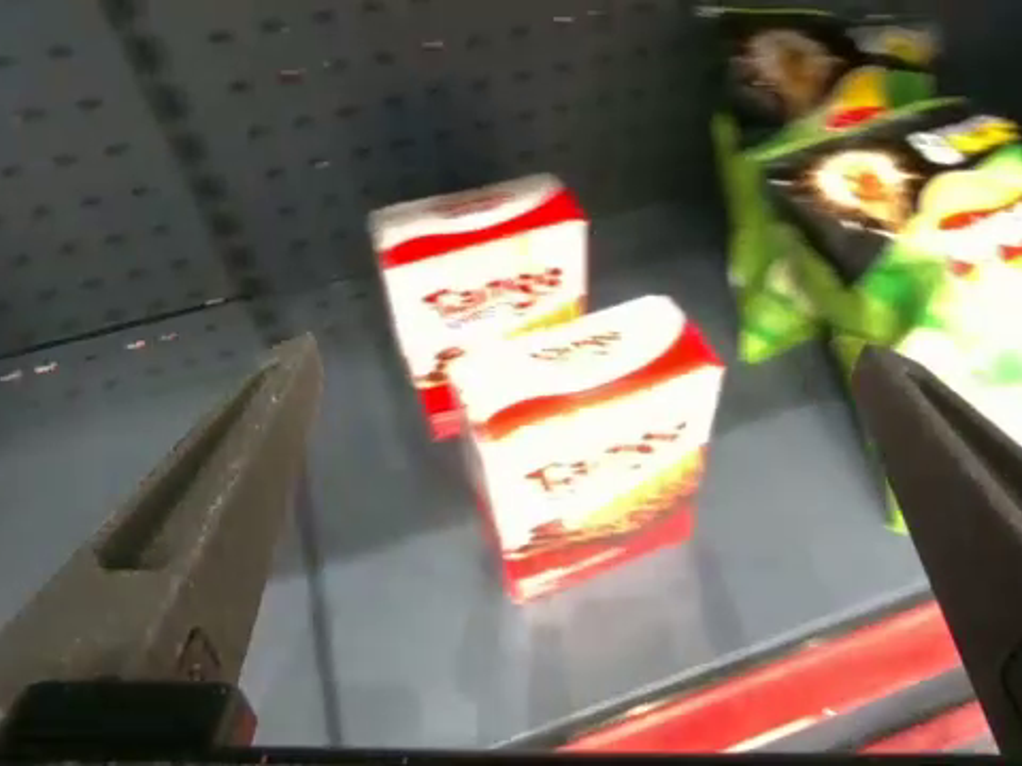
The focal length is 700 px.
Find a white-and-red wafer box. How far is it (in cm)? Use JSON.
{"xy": [482, 252], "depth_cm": 34.1}
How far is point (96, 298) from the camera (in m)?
0.406
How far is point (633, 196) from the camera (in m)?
0.487
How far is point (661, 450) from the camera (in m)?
0.306
